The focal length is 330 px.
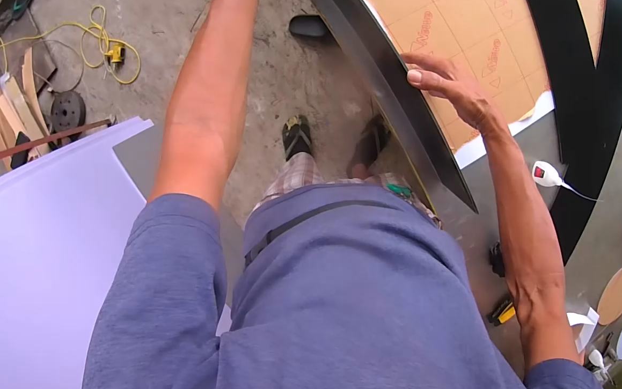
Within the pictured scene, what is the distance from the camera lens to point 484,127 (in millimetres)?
375

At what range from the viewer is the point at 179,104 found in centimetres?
28.2

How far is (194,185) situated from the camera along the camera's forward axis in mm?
241

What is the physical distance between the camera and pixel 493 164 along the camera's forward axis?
0.383 metres

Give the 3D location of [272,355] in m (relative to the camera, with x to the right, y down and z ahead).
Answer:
(-0.025, 0.102, 0.191)

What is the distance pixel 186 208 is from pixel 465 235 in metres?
0.557

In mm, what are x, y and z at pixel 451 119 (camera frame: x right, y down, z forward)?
(248, -134, 535)

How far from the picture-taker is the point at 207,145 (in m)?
0.270

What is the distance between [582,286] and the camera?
645 mm

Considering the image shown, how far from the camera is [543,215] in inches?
12.83

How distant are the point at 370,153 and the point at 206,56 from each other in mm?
1030

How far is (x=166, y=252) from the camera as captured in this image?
199 millimetres

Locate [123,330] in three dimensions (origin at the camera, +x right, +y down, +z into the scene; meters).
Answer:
(-0.108, 0.078, 0.156)

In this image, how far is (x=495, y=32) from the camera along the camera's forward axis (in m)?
0.475

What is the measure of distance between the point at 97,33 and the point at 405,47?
1.345m

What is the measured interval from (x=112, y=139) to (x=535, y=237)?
1.203 meters
